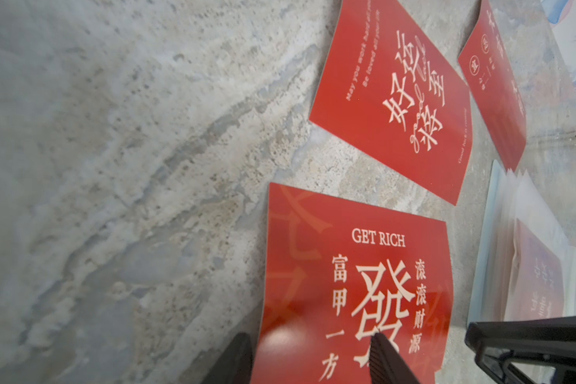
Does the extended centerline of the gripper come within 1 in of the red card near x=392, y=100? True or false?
false
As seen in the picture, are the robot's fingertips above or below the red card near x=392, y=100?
In the picture, the robot's fingertips are below the red card near x=392, y=100.
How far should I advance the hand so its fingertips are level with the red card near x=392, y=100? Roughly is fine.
Still 3 in.
